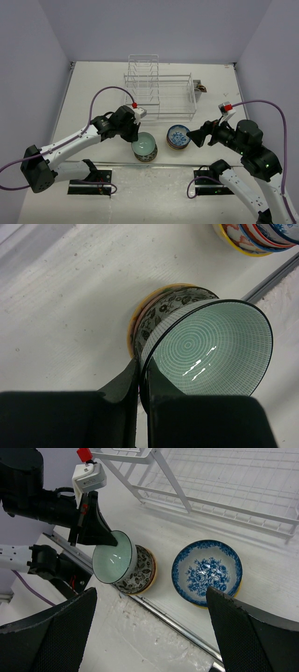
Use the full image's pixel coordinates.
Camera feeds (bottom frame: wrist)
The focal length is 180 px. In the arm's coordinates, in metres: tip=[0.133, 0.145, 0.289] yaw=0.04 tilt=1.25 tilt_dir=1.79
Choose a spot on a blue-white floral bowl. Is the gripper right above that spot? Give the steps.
Blue-white floral bowl: at (207, 570)
Spot straight below the gripper: (216, 608)
Offset right in the image ≈ 0.001 m
Offset up in the image ≈ 0.067 m
Image right, in the arm's axes = (cos(yaw), sin(yaw)) = (cos(0.04), sin(0.04)) = (0.999, 0.040)
Image up, in the arm's axes = (-sin(yaw), cos(yaw)) = (-0.040, 0.999)
Move = offset right × image right + offset up × image up = 0.001 × (0.999, 0.040) + 0.067 × (-0.040, 0.999) = (-0.002, 0.067) m
Target = tip + move = (0.133, 0.145) + (-0.002, 0.067) = (0.131, 0.212) m
Length of the move = √((-0.002)² + 0.067²) = 0.067 m
Lined up (within 0.02 m)? 0.067 ≥ 0.02, so no
